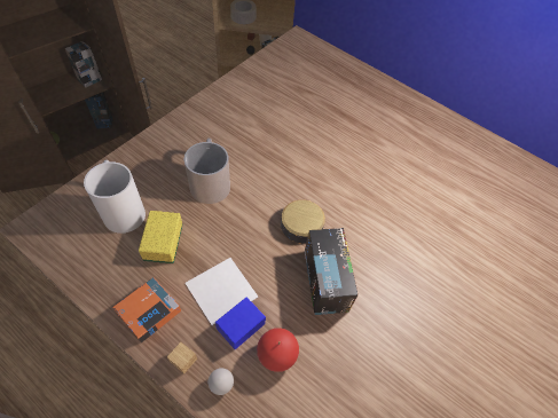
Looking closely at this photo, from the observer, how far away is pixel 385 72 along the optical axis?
113.4cm

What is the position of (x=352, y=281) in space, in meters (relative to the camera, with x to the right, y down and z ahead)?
(0.122, 0.121, 0.699)

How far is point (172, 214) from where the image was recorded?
2.627 feet

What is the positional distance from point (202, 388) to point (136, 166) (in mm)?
484

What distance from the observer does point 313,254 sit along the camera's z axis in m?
0.725

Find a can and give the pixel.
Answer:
[301,220]

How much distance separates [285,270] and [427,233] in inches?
12.01

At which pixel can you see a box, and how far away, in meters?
(147, 309), 0.705 meters

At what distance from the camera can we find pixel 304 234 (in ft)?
2.622

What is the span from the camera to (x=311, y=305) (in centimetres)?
75.4

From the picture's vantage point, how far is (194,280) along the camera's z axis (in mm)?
767

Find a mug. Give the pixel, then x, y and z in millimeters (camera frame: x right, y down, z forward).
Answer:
[119, 206], at (-280, -3, 753)

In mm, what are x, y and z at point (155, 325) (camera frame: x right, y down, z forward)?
(-205, 194, 695)

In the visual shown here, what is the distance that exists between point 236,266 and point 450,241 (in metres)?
0.432

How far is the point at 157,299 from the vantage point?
0.716 meters

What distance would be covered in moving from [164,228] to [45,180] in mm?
1485

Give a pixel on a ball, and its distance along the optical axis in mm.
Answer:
(220, 381), 633 mm

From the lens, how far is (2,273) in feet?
5.749
